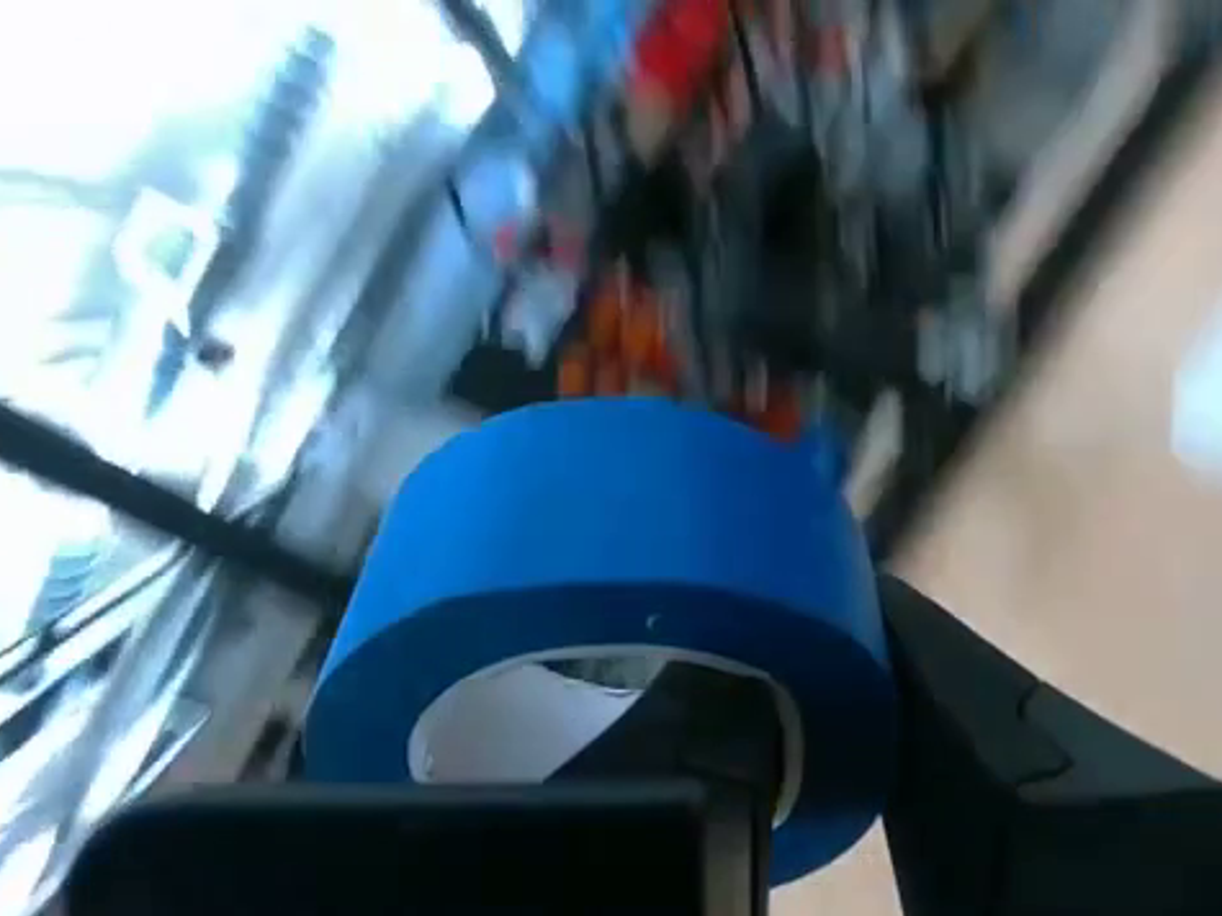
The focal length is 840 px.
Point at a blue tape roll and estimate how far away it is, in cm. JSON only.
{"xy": [611, 523], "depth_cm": 8.0}
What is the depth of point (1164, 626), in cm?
38.7
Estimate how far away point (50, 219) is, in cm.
265.0
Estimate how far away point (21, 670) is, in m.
3.069
